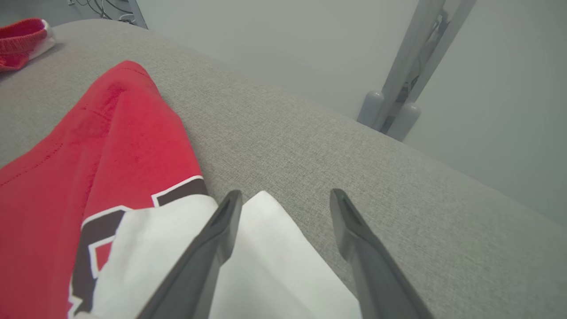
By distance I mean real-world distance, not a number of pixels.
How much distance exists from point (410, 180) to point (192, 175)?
17.3 cm

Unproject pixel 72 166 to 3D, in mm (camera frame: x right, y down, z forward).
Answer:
(-160, -6, 161)

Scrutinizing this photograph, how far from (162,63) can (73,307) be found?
286 millimetres

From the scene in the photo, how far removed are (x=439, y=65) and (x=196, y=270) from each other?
0.476 meters

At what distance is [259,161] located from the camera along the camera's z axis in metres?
0.184

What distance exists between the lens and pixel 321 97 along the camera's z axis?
0.555 meters

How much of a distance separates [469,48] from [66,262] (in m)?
0.527

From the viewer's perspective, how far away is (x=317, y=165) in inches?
7.36

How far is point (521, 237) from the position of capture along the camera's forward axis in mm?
160

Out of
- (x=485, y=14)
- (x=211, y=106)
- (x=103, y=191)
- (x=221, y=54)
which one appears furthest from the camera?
(x=221, y=54)

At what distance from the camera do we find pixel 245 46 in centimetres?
60.0

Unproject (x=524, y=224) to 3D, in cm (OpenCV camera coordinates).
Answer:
(19.4, 4.0, 16.8)

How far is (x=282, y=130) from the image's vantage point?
211mm

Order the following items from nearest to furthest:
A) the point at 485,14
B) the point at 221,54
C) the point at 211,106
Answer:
the point at 211,106 → the point at 485,14 → the point at 221,54

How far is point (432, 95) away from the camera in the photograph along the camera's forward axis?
1.338 feet

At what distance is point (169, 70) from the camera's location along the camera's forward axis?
0.885 ft

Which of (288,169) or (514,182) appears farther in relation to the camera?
(514,182)

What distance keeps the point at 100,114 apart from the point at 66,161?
4.5 cm

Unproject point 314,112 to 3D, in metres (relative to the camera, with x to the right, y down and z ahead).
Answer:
(0.034, -0.069, 0.241)

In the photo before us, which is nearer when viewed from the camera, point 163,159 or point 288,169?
point 163,159

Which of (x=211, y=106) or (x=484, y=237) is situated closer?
(x=484, y=237)

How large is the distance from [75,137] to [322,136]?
0.207m

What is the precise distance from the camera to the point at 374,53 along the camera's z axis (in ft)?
1.355
